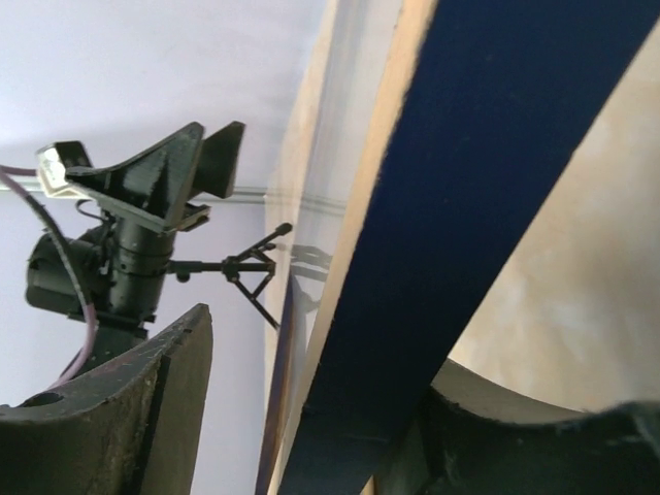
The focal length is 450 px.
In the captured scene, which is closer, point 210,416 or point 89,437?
point 89,437

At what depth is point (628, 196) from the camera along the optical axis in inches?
4.74

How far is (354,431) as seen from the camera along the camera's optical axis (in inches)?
3.43

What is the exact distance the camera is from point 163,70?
1.950ft

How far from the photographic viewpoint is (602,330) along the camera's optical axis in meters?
0.126

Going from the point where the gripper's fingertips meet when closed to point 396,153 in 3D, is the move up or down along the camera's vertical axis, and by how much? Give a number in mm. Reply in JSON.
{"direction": "up", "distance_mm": 33}

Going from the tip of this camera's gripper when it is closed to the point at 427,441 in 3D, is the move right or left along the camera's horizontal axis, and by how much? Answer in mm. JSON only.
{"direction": "right", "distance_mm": 32}

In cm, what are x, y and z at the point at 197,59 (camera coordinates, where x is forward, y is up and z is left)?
(57.6, 24.8, 17.6)

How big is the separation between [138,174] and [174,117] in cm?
39.8

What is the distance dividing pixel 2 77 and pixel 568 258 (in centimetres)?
74.4

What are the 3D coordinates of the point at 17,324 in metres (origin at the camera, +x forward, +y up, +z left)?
(0.823, -0.151, 0.615)

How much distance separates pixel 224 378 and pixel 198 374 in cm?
83.1

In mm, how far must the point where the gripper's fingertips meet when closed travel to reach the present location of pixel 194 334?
39

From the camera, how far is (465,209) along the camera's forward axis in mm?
57

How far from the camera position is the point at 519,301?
0.525 ft

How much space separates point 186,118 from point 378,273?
72.2cm

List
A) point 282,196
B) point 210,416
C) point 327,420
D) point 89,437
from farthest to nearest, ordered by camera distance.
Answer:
1. point 210,416
2. point 282,196
3. point 327,420
4. point 89,437

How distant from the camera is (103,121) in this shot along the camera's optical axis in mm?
706

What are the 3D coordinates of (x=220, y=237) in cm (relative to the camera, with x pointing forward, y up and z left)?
(97.0, 2.2, 24.4)

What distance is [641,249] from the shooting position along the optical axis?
0.381 feet

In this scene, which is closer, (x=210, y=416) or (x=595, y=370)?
(x=595, y=370)

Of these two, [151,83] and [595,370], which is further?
[151,83]

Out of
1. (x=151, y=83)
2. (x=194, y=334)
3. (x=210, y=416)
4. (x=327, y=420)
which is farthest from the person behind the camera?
(x=210, y=416)

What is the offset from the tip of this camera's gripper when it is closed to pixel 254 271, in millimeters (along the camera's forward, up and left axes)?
(522, -15, 100)

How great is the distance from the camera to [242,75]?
614 millimetres

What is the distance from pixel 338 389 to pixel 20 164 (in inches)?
39.19

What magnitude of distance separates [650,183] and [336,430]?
97 millimetres
